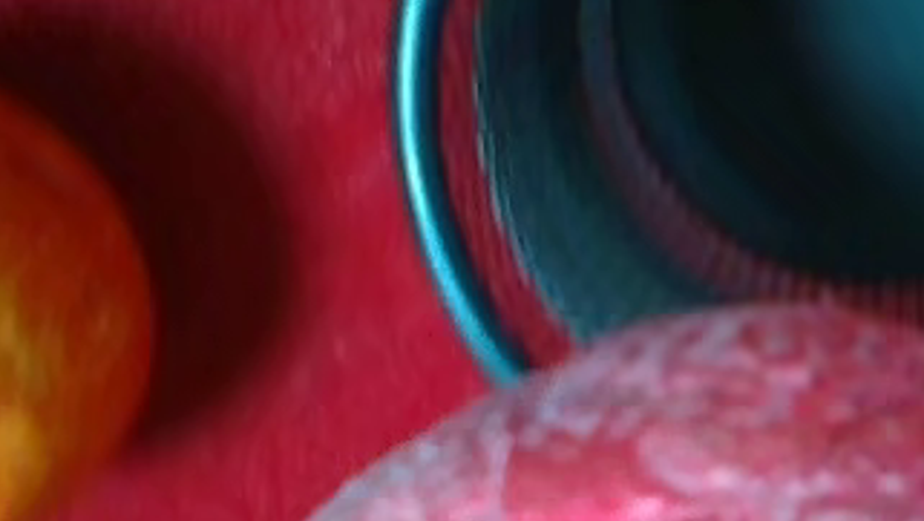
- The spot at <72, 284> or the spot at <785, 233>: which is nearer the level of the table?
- the spot at <785, 233>
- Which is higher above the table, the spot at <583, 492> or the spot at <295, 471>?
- the spot at <583, 492>
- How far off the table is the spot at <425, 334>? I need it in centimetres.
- around 0.0 cm
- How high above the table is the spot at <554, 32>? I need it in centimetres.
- around 3.9 cm
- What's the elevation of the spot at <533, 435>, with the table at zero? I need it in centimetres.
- around 18.3 cm
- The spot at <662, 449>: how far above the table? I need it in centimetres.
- around 18.6 cm
